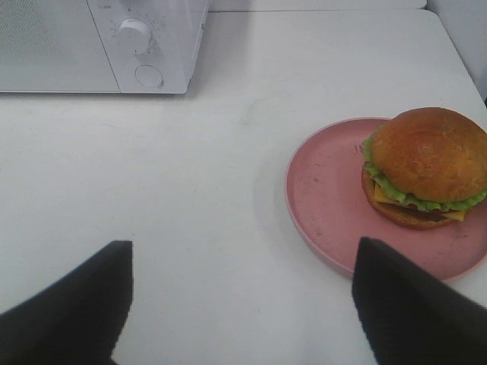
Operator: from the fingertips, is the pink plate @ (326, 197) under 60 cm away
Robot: Yes.
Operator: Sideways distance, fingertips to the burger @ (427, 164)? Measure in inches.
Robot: 6 in to the right.
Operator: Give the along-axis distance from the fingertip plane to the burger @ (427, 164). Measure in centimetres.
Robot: 20 cm.
